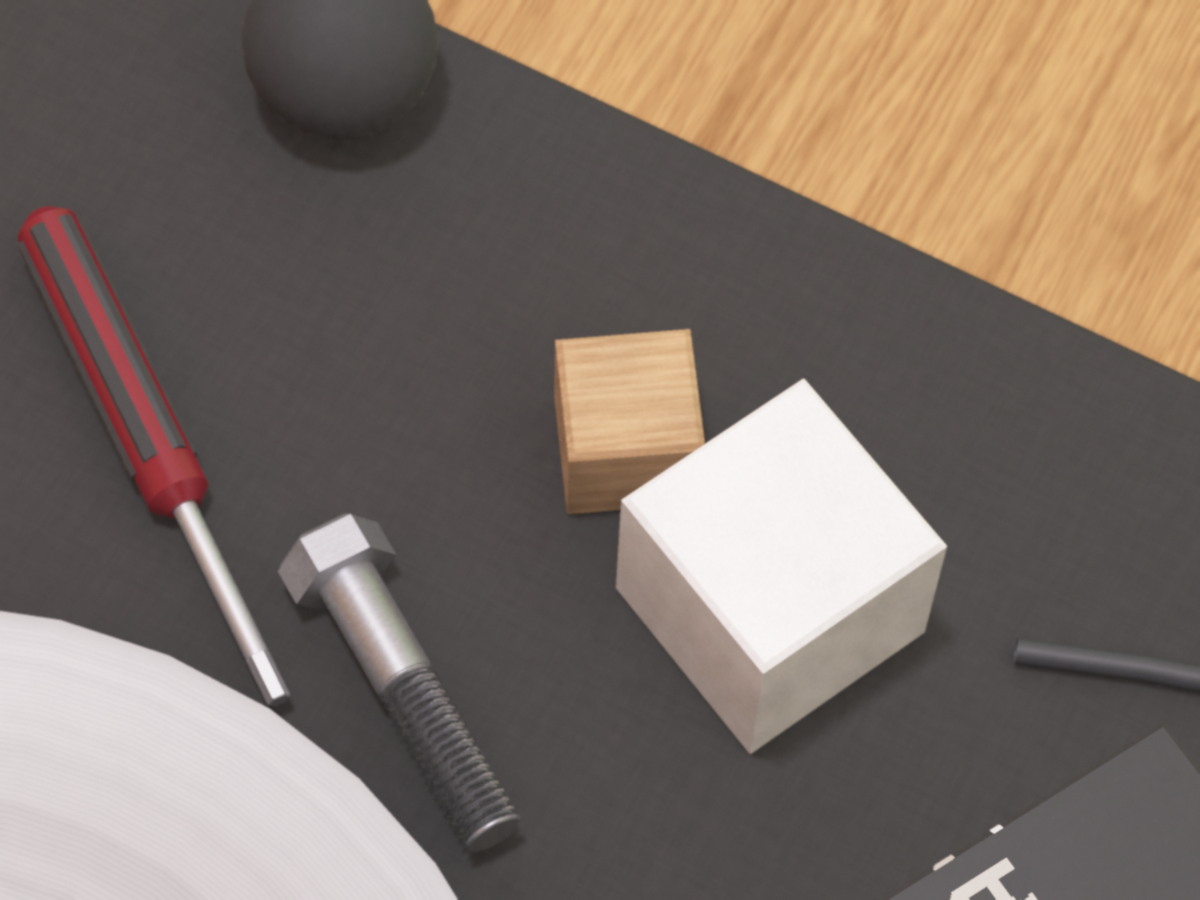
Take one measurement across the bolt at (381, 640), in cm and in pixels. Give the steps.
True span ≈ 7.0 cm
Edges: (316, 527), (497, 843)
Span in the image = √((497 − 316)² + (843 − 527)²) = 364 px
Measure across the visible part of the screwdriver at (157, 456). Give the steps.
True span ≈ 1.4 cm
Edges: (127, 472), (190, 440)
Span in the image = √((190 − 127)² + (472 − 440)²) = 71 px
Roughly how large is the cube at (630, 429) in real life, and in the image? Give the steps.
True span ≈ 3.0 cm
Edges: (620, 335), (637, 489)
Span in the image = √((637 − 620)² + (489 − 335)²) = 155 px
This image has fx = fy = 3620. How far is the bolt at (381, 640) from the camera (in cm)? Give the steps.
Distance from the camera = focal length × true span / span in the image = 3620 × 7.0 / 364 = 69.6 cm
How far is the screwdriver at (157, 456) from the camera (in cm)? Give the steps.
Distance from the camera = focal length × true span / span in the image = 3620 × 1.4 / 71 = 71.4 cm
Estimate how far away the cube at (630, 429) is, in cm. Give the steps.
Distance from the camera = focal length × true span / span in the image = 3620 × 3.0 / 155 = 70.1 cm
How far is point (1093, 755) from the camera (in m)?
0.694
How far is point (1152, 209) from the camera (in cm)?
161.5
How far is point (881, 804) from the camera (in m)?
0.689
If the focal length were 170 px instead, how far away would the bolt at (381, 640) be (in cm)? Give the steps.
Distance from the camera = focal length × true span / span in the image = 170 × 7.0 / 364 = 3.3 cm
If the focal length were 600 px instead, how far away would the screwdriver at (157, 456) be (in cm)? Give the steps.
Distance from the camera = focal length × true span / span in the image = 600 × 1.4 / 71 = 11.8 cm
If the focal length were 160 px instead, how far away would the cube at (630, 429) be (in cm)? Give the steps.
Distance from the camera = focal length × true span / span in the image = 160 × 3.0 / 155 = 3.1 cm
